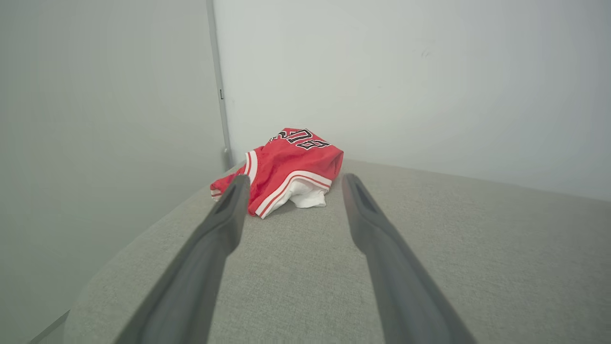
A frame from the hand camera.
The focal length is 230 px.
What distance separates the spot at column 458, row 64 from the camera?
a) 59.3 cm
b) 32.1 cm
a)

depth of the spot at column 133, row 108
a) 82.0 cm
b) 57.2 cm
b)

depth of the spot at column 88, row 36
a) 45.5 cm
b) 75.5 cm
a)

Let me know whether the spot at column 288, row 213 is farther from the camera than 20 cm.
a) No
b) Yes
b)

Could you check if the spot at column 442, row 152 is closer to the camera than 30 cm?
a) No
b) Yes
a)

